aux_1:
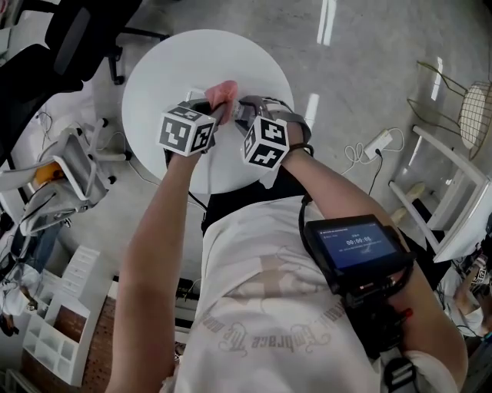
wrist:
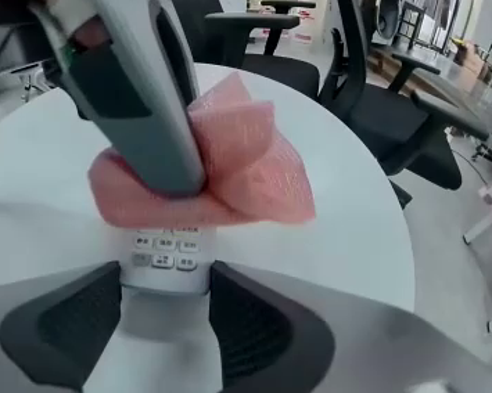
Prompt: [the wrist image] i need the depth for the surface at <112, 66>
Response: 5.3 cm.

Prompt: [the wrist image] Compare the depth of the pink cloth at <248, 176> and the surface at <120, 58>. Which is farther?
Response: The pink cloth at <248, 176>.

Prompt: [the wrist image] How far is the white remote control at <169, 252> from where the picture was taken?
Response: 8.0 cm.

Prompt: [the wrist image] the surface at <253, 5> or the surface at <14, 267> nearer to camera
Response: The surface at <14, 267>.

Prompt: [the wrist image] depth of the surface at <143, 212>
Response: 10.7 cm.

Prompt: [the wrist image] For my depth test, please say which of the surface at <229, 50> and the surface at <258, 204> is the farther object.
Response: The surface at <229, 50>.

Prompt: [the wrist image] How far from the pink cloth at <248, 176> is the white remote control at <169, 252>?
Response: 5.2 cm.

